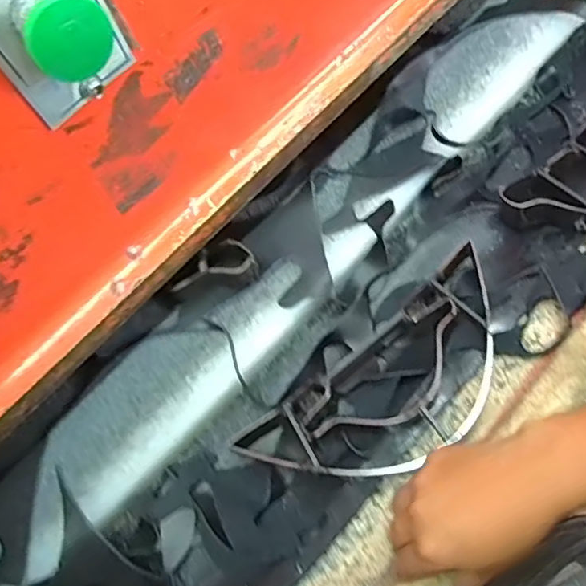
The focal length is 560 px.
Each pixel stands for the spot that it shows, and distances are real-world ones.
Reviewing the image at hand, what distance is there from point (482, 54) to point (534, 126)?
88mm

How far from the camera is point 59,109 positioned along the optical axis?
32.6cm

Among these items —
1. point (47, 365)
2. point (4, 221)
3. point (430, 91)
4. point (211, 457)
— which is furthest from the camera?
point (430, 91)

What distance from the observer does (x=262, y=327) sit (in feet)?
1.574

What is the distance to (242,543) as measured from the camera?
0.429 m

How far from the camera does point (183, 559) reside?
0.447 metres

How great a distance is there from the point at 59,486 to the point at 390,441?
262 mm

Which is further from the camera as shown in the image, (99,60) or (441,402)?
(441,402)

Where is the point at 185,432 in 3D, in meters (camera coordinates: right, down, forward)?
(-0.084, 0.115, 0.463)

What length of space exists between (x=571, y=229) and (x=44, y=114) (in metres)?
0.414

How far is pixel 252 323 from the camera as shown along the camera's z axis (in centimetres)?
48.2

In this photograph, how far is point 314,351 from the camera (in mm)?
495

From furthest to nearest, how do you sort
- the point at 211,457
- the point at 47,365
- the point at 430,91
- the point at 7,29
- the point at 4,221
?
the point at 430,91
the point at 211,457
the point at 47,365
the point at 4,221
the point at 7,29

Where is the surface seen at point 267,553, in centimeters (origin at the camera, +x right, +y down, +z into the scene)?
(-1.8, 20.2, 42.3)

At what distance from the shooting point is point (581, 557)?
41.8 centimetres

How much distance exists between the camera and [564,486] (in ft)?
0.957

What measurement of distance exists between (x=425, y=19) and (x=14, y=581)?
0.562 meters

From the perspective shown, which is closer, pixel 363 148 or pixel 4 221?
pixel 4 221

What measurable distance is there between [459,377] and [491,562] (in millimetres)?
181

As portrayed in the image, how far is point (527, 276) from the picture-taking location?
47.1cm

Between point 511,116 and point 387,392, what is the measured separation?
1.046ft

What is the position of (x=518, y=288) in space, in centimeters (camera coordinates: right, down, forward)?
(20.0, -0.4, 47.0)

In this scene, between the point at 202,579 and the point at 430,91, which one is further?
the point at 430,91
